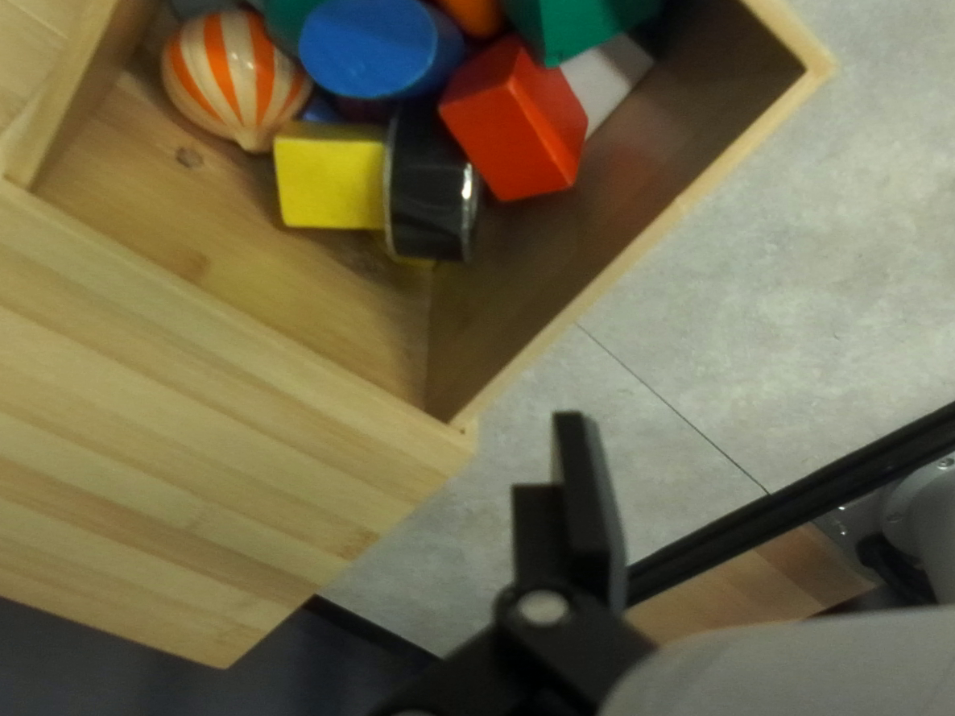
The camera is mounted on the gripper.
* **the blue cylinder depth estimate:** 26.8 centimetres.
* **the yellow block @ (331, 175) width, estimated:** 3.7 centimetres.
* **depth of the drawer:** 28.6 centimetres.
